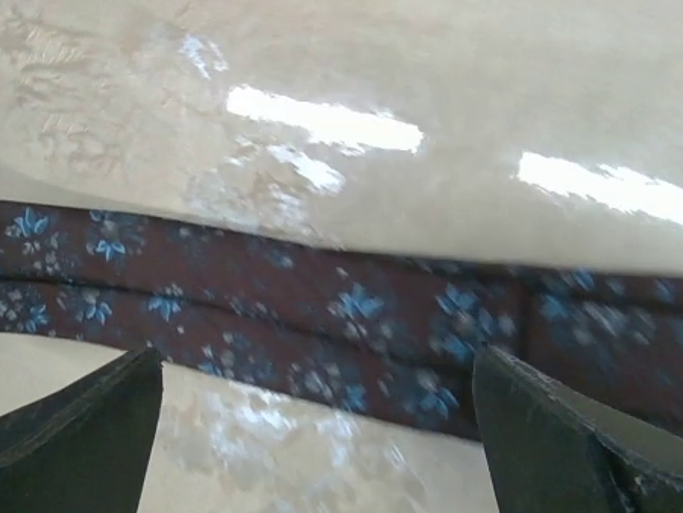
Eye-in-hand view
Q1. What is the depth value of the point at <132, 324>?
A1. about 25.7 centimeters

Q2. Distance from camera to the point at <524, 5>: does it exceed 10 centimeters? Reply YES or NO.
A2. YES

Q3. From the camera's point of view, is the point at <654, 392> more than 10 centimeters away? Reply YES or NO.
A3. YES

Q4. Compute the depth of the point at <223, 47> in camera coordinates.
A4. about 24.3 centimeters

